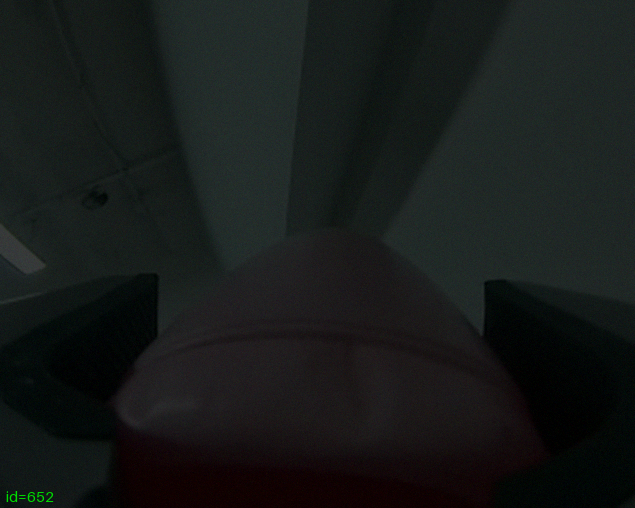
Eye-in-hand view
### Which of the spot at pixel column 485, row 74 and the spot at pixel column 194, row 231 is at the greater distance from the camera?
the spot at pixel column 194, row 231

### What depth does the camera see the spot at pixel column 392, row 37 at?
about 38.7 centimeters

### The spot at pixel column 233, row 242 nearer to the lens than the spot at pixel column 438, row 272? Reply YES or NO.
NO

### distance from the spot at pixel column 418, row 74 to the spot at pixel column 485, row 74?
about 10.8 centimeters

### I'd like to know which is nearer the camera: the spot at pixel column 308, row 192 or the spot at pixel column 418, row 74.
the spot at pixel column 418, row 74

